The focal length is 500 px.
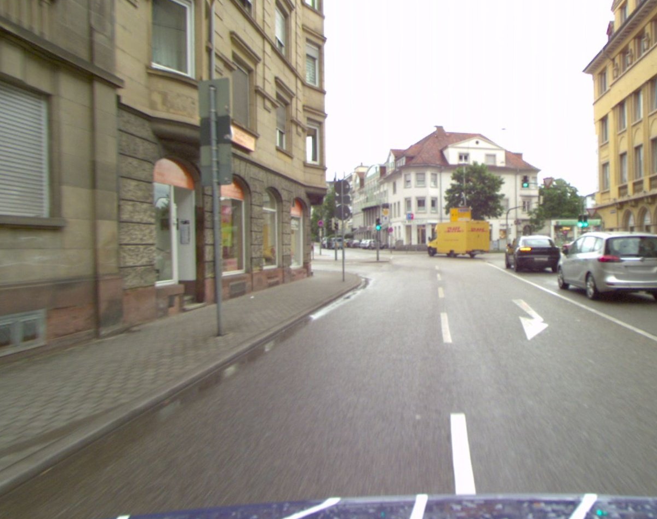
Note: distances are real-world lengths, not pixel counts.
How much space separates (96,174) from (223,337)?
3.21 metres

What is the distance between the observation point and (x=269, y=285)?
16282 millimetres

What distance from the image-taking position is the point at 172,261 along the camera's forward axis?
36.5ft

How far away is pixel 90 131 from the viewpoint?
8.40m

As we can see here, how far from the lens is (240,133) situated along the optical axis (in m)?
14.2

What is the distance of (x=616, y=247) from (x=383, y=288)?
8809mm

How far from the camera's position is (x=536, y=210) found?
192ft

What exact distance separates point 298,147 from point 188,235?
8537mm

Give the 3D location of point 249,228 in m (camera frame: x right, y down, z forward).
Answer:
(-2.06, -0.90, 14.88)

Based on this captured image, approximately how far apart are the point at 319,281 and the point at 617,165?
2146 cm

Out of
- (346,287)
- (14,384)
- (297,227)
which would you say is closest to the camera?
(14,384)

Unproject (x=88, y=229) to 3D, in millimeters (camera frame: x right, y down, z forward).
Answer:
(-3500, -475, 8433)

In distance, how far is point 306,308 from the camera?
1238cm

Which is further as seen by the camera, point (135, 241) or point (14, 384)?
point (135, 241)

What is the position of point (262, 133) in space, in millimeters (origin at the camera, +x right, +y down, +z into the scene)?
(-1808, -3855, 15749)

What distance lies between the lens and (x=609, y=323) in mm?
8367

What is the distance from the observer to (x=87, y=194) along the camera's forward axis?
840cm

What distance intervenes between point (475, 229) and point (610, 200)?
9.60 m

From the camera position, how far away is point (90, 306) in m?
8.40

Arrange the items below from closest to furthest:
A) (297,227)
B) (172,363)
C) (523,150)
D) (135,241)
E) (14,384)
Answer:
(14,384) < (172,363) < (135,241) < (297,227) < (523,150)

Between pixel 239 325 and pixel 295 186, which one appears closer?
pixel 239 325

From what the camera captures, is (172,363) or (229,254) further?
(229,254)

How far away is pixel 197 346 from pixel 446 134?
6691 cm
